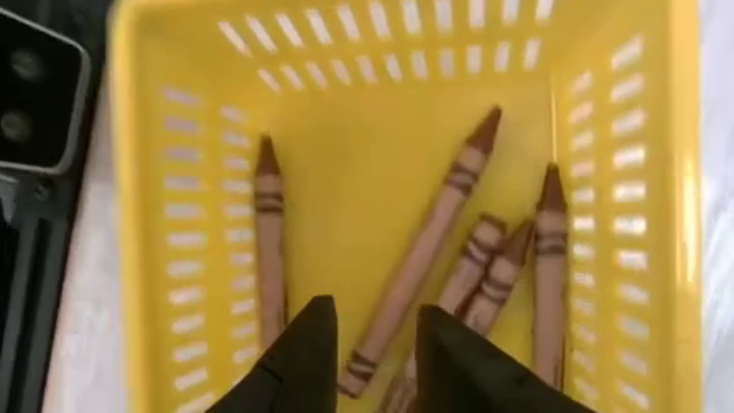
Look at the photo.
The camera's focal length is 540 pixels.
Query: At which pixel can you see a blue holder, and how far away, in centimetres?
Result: I can't answer that: there isn't a blue holder in the photo.
Query: Where in the image do you see a yellow tray, and how far from the camera (in centimetres)?
Result: (x=652, y=186), 10.4 centimeters
